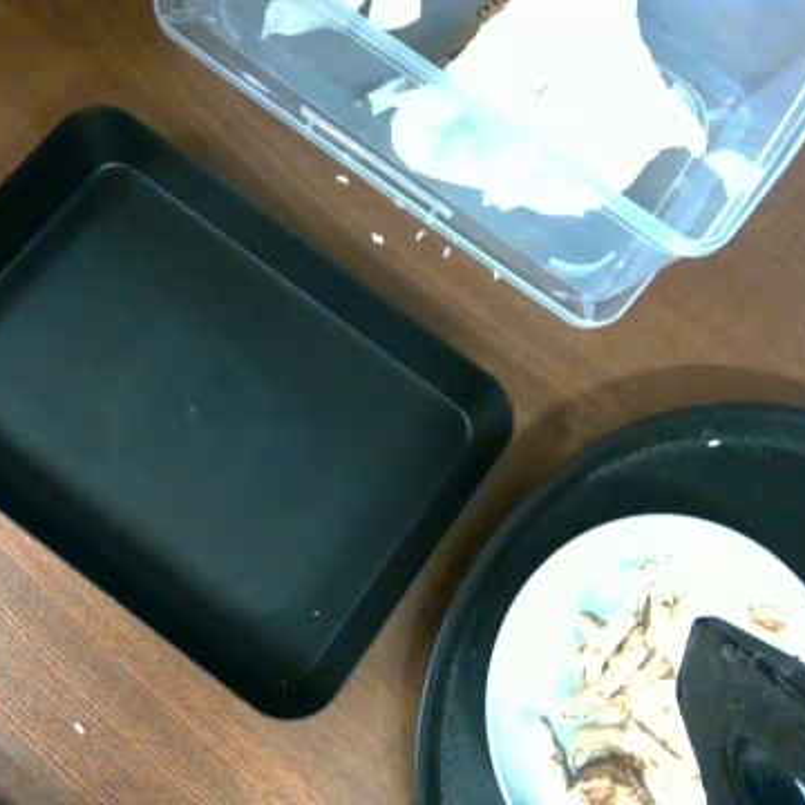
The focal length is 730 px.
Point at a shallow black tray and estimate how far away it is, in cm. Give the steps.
Pixel: (231, 434)
Edge pixels: (63, 558), (304, 244)
Apparent size = √((304 − 63)² + (558 − 244)²) = 396 px
Real size ≈ 19.8 cm
Depth = focal length × real size ÷ apparent size = 730 × 19.8 ÷ 396 = 36.5 cm
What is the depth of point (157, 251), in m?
0.391
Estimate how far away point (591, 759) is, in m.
0.346
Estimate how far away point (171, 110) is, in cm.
41.2
